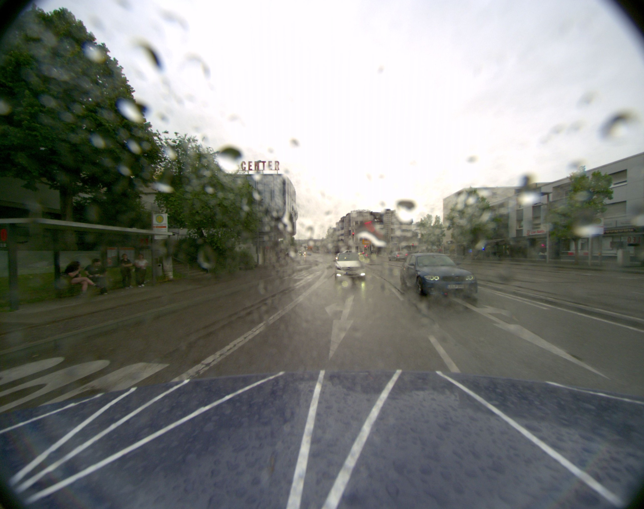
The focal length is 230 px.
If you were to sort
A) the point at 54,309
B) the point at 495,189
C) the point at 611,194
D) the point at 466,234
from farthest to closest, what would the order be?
the point at 495,189 > the point at 466,234 > the point at 611,194 > the point at 54,309

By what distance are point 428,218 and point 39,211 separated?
55.5 m

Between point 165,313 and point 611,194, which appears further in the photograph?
point 611,194

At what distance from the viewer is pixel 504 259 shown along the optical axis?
33.7 m

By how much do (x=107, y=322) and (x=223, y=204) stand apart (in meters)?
9.66

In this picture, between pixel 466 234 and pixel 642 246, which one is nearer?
pixel 642 246

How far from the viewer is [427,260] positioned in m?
9.18

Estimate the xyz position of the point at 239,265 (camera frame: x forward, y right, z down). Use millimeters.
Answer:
(21886, -8062, 827)

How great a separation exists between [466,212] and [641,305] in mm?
34433

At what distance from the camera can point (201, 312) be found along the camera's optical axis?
693cm

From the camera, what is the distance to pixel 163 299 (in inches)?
331

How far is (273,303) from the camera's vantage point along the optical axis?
7616 mm

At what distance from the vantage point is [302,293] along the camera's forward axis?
9.47 metres

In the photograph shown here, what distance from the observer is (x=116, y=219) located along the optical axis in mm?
16852

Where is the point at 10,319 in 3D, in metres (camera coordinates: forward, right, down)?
(5.80, -8.04, 1.61)

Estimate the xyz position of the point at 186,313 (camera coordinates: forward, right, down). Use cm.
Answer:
(688, -416, 170)

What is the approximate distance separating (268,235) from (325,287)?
1801 cm

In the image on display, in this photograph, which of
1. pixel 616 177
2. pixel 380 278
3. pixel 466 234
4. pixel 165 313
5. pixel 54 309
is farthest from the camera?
pixel 466 234

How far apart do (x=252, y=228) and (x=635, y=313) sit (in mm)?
17962

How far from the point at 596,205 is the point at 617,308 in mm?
21313

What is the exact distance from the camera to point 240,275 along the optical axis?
1690cm

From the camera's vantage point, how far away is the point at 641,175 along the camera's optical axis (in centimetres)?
1876
